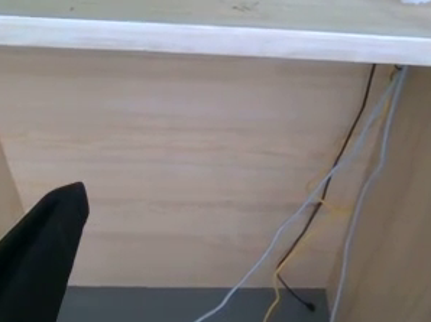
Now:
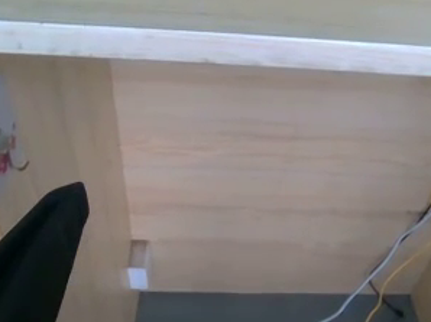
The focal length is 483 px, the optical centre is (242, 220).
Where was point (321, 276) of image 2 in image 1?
[231, 270]
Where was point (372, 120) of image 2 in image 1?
[242, 111]
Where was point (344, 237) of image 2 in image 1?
[244, 230]
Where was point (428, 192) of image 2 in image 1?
[318, 185]
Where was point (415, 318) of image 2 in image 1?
[327, 312]
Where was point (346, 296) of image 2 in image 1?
[259, 291]
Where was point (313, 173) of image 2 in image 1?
[196, 166]
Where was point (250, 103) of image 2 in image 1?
[117, 95]
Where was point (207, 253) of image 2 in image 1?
[111, 245]
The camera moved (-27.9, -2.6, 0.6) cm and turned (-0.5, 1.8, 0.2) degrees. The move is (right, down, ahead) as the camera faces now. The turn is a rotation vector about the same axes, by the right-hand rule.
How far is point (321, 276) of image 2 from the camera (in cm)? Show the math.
In image 1: (231, 270)
Lens distortion: small
With the camera's turn undone = (231, 270) rotated by (0.5, -1.8, -0.2) degrees = (216, 266)
Parallax in x = 216 - 321 = -105 px
Pixels from centre = 216 - 242 = -26 px
Depth = (focal length · move right - pixels from centre · move ahead) / parallax = (483 · (-27.9) - (-26) · 0.6) / (-105) = (-13475.7 - (-15.6)) / (-105) = -13460.1 / (-105) = 128.2 cm
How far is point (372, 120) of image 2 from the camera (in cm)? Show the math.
In image 1: (242, 111)
Lens distortion: small
With the camera's turn undone = (242, 111) rotated by (0.5, -1.8, -0.2) degrees = (226, 107)
Parallax in x = 226 - 372 = -146 px
Pixels from centre = 226 - 242 = -16 px
Depth = (focal length · move right - pixels from centre · move ahead) / parallax = (483 · (-27.9) - (-16) · 0.6) / (-146) = (-13475.7 - (-9.6)) / (-146) = -13466.1 / (-146) = 92.2 cm
